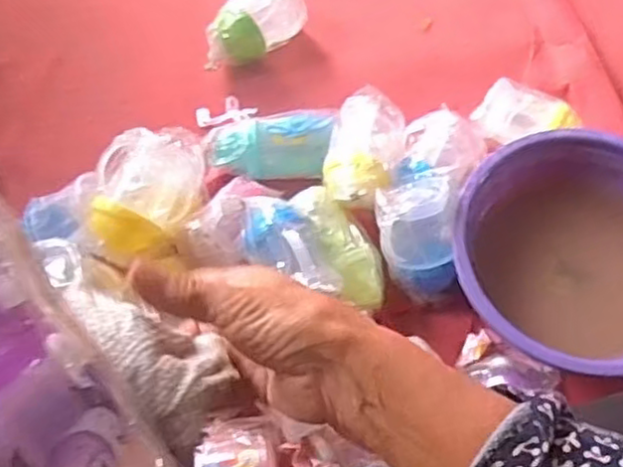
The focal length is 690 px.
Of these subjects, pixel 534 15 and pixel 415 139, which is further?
pixel 534 15

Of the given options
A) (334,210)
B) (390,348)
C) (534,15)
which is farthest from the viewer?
(534,15)

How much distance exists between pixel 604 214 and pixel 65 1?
2.870ft

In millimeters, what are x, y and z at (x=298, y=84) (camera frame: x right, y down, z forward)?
(-16, -213, 995)

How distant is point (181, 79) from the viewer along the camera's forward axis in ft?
3.48

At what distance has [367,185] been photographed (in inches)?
31.12

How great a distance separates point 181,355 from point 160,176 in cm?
47.4

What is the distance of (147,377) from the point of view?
1.061ft

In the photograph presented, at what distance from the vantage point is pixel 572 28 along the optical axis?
982 millimetres

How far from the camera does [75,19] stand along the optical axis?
1.11m

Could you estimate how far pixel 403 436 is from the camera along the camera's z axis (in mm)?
304

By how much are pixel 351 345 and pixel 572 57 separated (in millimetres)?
802

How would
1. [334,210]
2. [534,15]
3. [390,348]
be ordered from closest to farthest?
[390,348]
[334,210]
[534,15]

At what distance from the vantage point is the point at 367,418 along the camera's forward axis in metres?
0.31

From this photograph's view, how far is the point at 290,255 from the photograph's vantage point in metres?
0.73

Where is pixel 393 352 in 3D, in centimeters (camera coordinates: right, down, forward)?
(3.8, 5.4, 30.9)

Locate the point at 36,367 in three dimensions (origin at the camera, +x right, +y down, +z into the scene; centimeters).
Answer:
(-10.9, 5.3, 28.0)

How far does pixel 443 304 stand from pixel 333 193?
0.19m

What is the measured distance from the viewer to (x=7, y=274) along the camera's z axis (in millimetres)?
277

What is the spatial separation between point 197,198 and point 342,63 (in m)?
0.31

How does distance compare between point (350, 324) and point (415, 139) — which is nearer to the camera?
point (350, 324)

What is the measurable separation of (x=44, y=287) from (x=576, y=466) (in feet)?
0.75

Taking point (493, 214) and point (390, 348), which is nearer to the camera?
point (390, 348)
